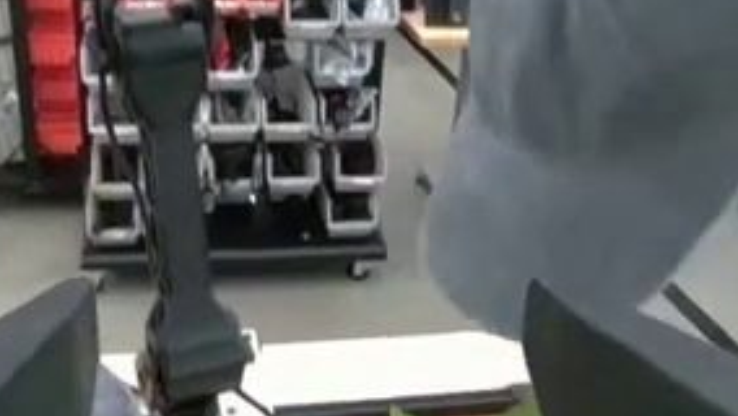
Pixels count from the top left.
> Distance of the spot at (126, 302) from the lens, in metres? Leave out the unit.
2.37
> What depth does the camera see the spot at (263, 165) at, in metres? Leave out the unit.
2.49
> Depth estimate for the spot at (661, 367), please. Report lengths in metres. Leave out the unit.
0.08
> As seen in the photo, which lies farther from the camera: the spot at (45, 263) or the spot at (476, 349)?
spot at (45, 263)
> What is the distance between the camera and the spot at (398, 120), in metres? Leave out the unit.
3.88
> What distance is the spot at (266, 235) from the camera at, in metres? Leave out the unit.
2.59
